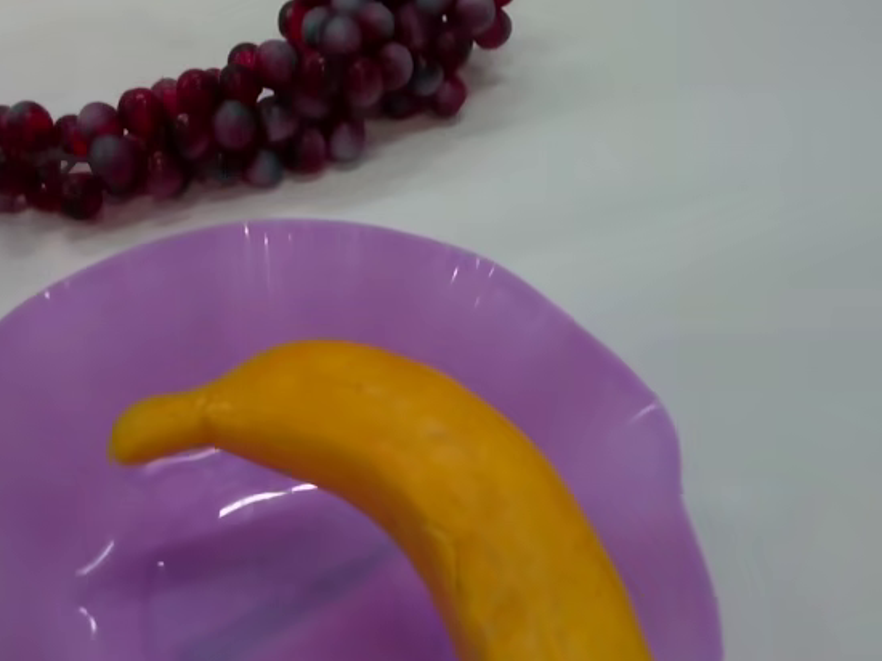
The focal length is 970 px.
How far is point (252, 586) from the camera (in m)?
0.295
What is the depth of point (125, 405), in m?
0.303
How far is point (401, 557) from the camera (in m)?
0.303
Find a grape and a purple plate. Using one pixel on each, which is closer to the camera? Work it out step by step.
Grape: pixel (234, 125), depth ≈ 40.1 cm
Purple plate: pixel (64, 602), depth ≈ 28.2 cm
Comparison: 28.2 < 40.1
Closer to the camera: purple plate
